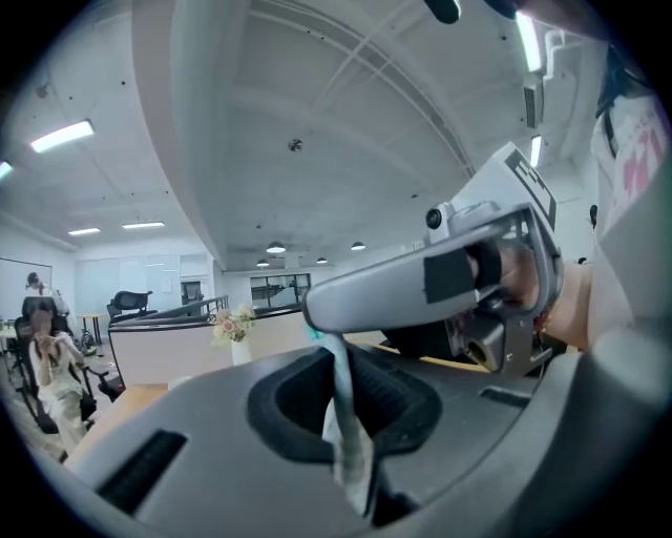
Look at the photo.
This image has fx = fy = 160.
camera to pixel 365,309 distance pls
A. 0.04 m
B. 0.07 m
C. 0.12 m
B. 0.07 m
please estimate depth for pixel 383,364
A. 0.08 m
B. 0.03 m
A. 0.08 m
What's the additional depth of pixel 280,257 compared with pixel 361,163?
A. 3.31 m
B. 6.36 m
A. 3.31 m
